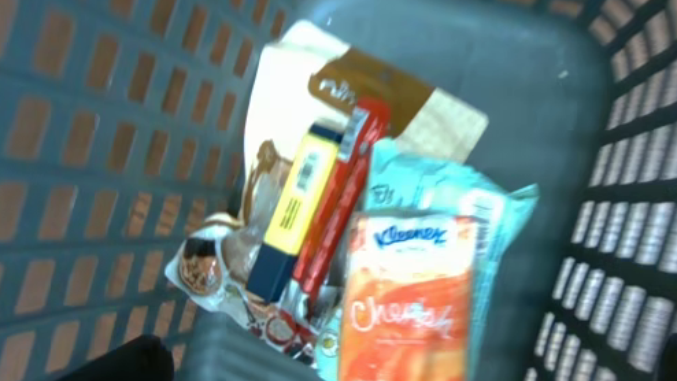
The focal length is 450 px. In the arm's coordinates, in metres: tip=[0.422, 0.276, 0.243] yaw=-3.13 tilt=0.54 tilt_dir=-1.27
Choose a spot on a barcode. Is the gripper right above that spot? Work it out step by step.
Barcode: at (361, 114)
Spot straight below the gripper: (435, 299)
Gap right in the image ≈ -0.054 m
Gap up in the image ≈ 0.098 m
Image right, in the arm's axes = (cos(yaw), sin(yaw)) = (cos(-3.13), sin(-3.13)) = (-1.000, -0.012)
Image up, in the arm's axes = (-sin(yaw), cos(yaw)) = (0.012, -1.000)
Move = gap right * image right + gap up * image up = -0.054 * (-1.000, -0.012) + 0.098 * (0.012, -1.000) = (0.055, -0.097) m
Goal = tip + move = (0.422, 0.276) + (0.055, -0.097) = (0.477, 0.179) m
Distance to move = sqrt(0.055^2 + (-0.097)^2) = 0.112 m
Lined up (within 0.02 m)? 0.112 >= 0.02, so no
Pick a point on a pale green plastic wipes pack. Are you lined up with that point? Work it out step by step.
Pale green plastic wipes pack: at (415, 182)
Spot straight below the gripper: (435, 299)
Gap right in the image ≈ -0.012 m
Gap up in the image ≈ 0.050 m
Image right, in the arm's axes = (cos(yaw), sin(yaw)) = (cos(-3.13), sin(-3.13)) = (-1.000, -0.012)
Image up, in the arm's axes = (-sin(yaw), cos(yaw)) = (0.012, -1.000)
Move = gap right * image right + gap up * image up = -0.012 * (-1.000, -0.012) + 0.050 * (0.012, -1.000) = (0.013, -0.050) m
Goal = tip + move = (0.422, 0.276) + (0.013, -0.050) = (0.435, 0.226) m
Distance to move = sqrt(0.013^2 + (-0.050)^2) = 0.052 m
Lined up (within 0.02 m)? 0.052 >= 0.02, so no
